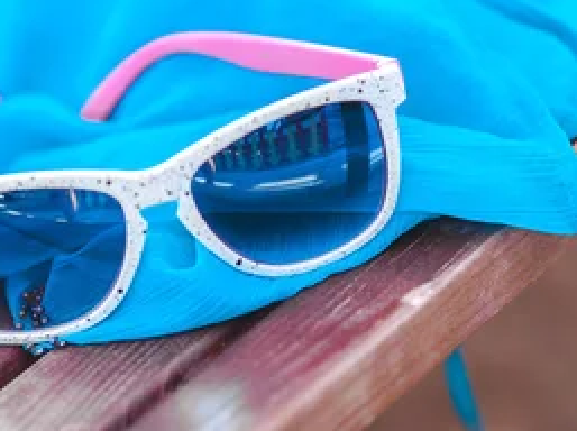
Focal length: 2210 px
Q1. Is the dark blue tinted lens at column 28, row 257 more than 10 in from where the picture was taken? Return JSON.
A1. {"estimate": true}

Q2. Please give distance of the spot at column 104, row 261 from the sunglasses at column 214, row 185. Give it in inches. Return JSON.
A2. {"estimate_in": 1.5}

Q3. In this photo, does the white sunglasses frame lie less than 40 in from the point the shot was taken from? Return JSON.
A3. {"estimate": true}

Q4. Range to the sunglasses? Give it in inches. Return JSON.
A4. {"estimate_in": 23.5}

